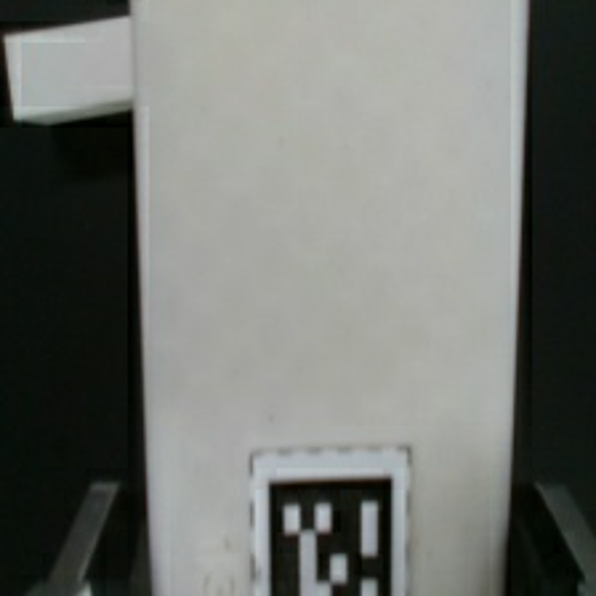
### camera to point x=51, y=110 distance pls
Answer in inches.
about 7.5 inches

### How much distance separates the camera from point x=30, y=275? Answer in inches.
about 8.8 inches

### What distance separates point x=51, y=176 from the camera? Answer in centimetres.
about 22.0 centimetres

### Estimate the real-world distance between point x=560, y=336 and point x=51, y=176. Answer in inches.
about 11.2 inches

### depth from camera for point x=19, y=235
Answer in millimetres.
about 221 millimetres

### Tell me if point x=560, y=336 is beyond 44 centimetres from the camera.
no

